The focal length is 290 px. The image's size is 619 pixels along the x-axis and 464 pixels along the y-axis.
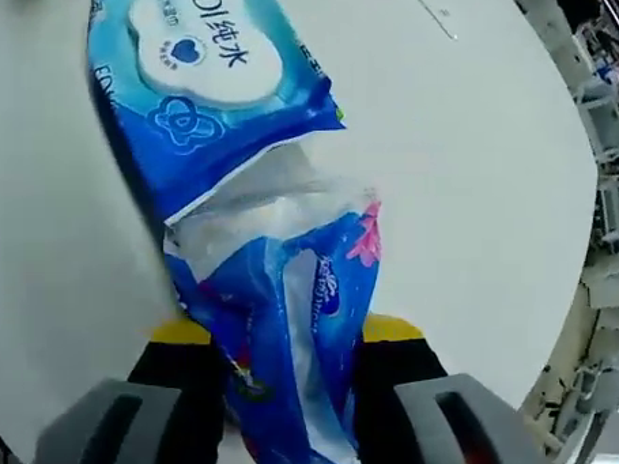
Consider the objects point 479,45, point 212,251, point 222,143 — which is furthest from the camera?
point 479,45

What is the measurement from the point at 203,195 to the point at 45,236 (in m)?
0.11

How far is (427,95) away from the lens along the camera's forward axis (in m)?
0.22

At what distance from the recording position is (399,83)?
20.7 cm

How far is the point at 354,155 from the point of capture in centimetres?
18.3

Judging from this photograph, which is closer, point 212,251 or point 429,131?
point 212,251

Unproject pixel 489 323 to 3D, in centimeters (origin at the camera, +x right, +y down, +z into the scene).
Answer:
(17.0, 9.2, 22.5)

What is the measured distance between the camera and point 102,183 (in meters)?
0.13

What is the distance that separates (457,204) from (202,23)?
0.23 m

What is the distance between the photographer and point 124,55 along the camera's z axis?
103mm

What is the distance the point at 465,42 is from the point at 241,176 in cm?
33.3

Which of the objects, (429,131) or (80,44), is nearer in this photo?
(80,44)

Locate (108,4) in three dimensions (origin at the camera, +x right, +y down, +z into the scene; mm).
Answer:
(-117, -129, 95)

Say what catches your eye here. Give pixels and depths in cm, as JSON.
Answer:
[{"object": "crumpled blue plastic packet", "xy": [290, 319], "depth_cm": 7.5}]

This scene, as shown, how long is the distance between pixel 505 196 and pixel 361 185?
184 millimetres

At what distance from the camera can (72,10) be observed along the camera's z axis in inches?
4.39

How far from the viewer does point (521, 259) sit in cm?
25.4

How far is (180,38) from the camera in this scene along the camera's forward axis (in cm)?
11.0
